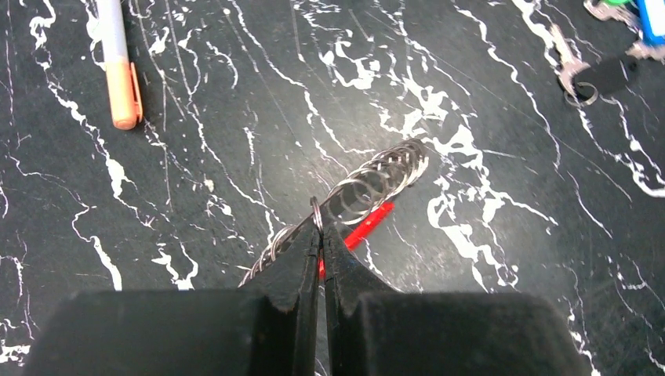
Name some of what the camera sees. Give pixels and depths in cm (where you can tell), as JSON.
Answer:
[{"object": "keyring", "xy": [379, 176]}, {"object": "orange-and-white pen", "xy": [118, 70], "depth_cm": 22.5}]

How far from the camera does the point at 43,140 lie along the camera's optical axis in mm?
243

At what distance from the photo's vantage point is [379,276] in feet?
0.772

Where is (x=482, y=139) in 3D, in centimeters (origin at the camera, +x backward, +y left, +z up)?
(-23.9, -11.1, 3.6)

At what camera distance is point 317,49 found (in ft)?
0.800

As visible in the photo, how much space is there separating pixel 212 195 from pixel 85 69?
0.134 m

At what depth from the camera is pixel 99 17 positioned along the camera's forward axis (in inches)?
9.11

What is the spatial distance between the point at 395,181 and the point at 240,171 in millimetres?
120

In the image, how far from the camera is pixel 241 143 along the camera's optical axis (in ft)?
0.791

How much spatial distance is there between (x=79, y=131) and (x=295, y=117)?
15.7 cm

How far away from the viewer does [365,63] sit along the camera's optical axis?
24.3 centimetres

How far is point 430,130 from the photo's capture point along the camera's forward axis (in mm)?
240

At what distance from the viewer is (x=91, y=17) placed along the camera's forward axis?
24.7 cm

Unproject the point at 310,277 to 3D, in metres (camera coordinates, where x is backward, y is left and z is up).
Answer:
(-0.088, 0.004, -0.023)

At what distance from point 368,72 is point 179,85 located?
0.137 meters
